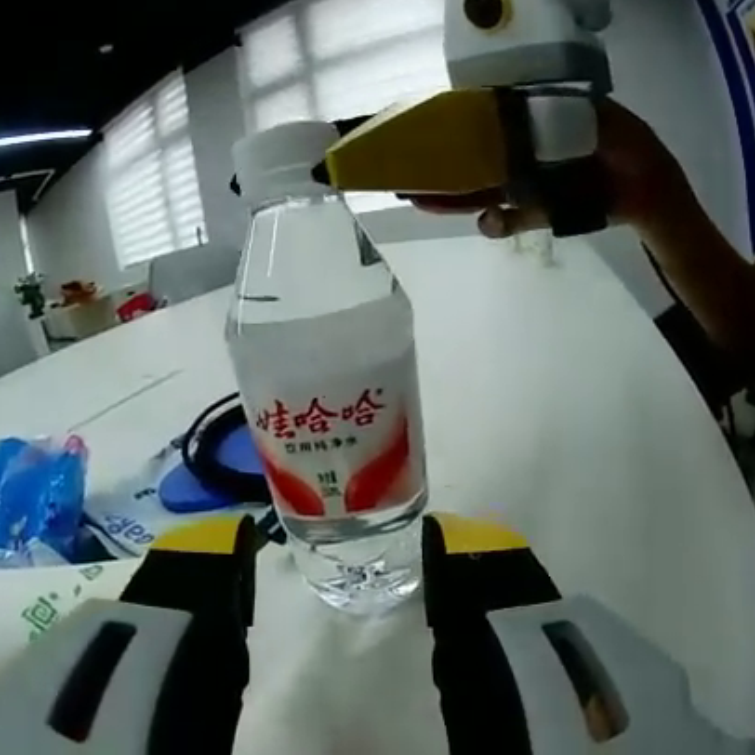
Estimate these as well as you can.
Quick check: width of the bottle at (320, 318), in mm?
49 mm.

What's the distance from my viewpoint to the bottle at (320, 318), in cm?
9.6 cm.

